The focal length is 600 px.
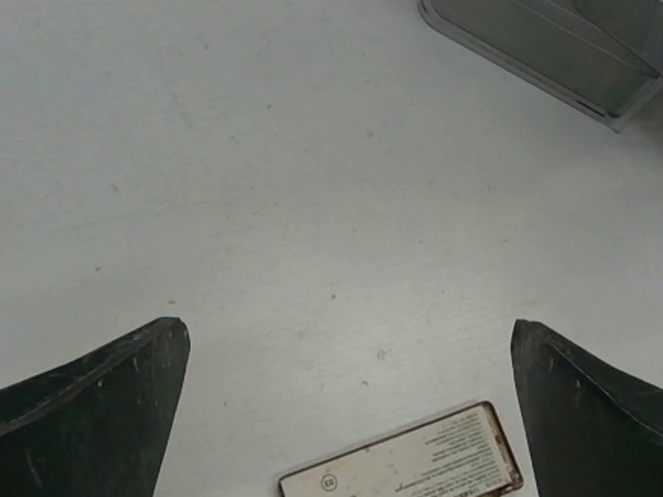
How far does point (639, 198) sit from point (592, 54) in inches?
4.19

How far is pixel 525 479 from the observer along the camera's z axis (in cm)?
33.6

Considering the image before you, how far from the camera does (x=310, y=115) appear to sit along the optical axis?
1.342 feet

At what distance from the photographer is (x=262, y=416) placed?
0.336 meters

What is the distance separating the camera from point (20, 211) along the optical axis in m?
0.366

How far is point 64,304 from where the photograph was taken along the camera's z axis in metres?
0.349

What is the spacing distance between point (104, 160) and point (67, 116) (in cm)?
4.0

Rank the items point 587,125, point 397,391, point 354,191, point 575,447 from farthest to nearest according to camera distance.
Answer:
point 587,125, point 354,191, point 397,391, point 575,447

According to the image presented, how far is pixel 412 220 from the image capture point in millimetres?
388

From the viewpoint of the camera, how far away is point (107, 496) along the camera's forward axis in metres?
0.110

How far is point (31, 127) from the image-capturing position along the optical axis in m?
0.386

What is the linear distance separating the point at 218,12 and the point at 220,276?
7.71 inches

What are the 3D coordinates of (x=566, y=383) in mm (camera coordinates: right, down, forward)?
(42, 24, 105)

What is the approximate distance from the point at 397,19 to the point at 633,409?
1.345ft

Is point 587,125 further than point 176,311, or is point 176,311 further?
point 587,125

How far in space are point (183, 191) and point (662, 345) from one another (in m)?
0.322

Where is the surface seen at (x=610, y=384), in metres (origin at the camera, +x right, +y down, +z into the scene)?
(0.046, 0.023, 0.095)

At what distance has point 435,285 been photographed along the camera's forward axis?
0.373 metres

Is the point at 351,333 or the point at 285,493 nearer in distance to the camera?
the point at 285,493

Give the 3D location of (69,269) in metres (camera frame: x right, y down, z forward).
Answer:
(-0.152, 0.012, 0.356)

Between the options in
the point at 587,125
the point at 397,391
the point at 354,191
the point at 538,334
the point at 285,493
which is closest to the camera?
the point at 538,334

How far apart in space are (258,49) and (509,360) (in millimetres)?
269
